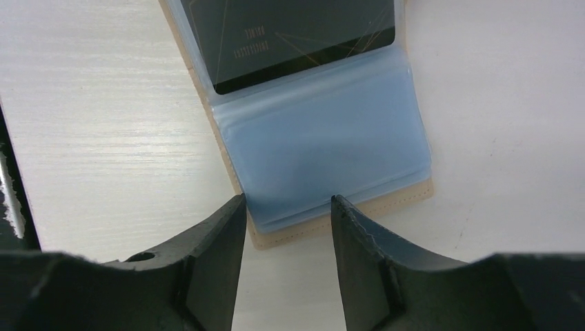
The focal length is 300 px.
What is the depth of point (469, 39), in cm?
15.3
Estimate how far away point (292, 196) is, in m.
0.150
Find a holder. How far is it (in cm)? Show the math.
Position in the image: (324, 152)
Edges: (216, 125), (407, 62)
Apparent size = √((407 − 216)² + (125 − 62)²) = 201 px
Physical size ≈ 9.5 cm
Distance = focal length × physical size ÷ apparent size = 300 × 9.5 ÷ 201 = 14.2 cm
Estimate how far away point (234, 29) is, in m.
0.123
